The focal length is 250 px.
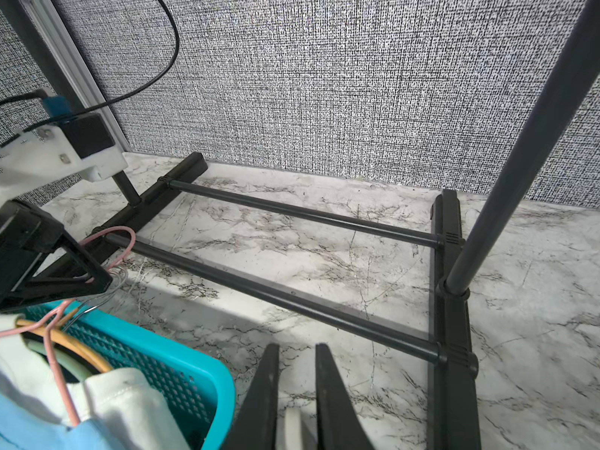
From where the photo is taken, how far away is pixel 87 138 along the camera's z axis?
18.8 centimetres

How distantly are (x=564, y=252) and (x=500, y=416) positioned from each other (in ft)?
0.89

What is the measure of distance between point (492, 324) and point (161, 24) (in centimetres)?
76.0

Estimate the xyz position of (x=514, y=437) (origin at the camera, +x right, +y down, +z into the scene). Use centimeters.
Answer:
(20.0, 18.4, 24.0)

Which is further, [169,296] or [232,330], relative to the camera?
[169,296]

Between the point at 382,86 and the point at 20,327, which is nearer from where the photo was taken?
the point at 20,327

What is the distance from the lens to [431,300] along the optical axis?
0.34m

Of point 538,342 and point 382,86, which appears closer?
point 538,342

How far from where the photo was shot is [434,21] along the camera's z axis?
13.81 inches

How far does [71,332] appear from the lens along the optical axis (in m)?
0.24

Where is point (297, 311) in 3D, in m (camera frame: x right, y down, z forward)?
(-0.004, 0.110, 0.346)

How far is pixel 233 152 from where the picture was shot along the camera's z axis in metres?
0.64

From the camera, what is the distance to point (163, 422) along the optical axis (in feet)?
0.61

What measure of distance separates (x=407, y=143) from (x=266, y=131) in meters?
0.30

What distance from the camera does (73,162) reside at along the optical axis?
0.593ft

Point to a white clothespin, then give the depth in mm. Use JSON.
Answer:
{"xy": [293, 425], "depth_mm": 76}

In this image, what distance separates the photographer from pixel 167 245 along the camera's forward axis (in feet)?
1.55

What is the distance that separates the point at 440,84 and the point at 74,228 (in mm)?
747
